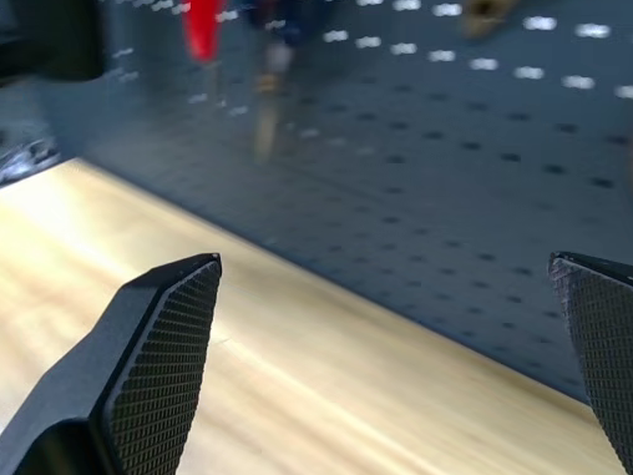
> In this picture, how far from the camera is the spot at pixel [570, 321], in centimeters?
About 9.7 cm.
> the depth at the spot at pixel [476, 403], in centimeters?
About 31.6 cm.
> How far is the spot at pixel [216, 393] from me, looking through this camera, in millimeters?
About 331 mm.
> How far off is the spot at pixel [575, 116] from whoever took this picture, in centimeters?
About 22.6 cm.
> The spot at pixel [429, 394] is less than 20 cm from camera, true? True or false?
False.
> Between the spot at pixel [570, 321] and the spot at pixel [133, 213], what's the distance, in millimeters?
About 476 mm.
